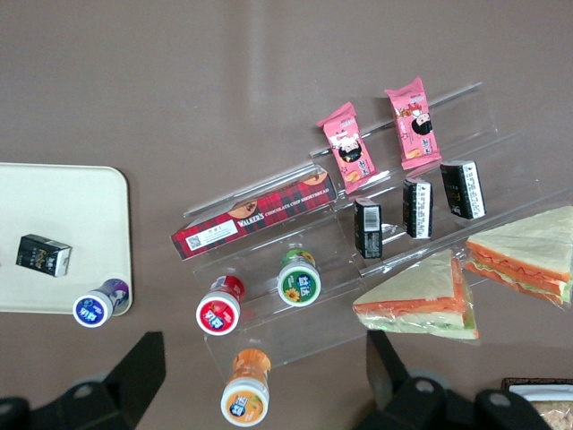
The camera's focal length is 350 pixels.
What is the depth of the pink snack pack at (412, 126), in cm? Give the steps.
Actual span ~ 11.6 cm
Endpoints: (403, 88), (422, 164)
Span in pixels = sqrt((422 - 403)**2 + (164 - 88)**2) = 78 px
Distance from the camera = focal length * actual span / span in pixels = 350 * 11.6 / 78 = 52.1 cm
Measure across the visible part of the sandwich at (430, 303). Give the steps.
Actual span ~ 13.2 cm
Endpoints: (365, 325), (469, 291)
Span in pixels = sqrt((469 - 365)**2 + (325 - 291)**2) = 109 px
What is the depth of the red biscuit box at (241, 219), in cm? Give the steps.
Actual span ~ 23.8 cm
Endpoints: (174, 246), (332, 184)
Span in pixels = sqrt((332 - 174)**2 + (246 - 184)**2) = 170 px
Distance from the camera = focal length * actual span / span in pixels = 350 * 23.8 / 170 = 49.0 cm
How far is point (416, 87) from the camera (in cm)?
49.8
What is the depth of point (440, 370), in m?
0.641
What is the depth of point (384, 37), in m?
0.540
